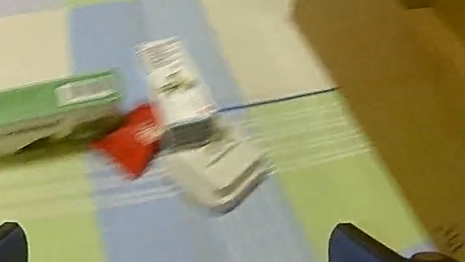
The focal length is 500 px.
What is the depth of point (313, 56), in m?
0.492
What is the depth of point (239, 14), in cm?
53.1
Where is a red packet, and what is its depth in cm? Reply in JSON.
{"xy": [136, 141], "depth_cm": 38.3}
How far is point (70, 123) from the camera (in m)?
0.369
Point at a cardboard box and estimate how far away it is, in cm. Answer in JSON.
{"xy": [408, 78], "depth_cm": 34.4}
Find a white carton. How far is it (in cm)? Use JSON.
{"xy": [179, 91], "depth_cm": 38.2}
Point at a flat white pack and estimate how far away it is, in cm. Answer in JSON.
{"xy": [222, 174], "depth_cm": 35.2}
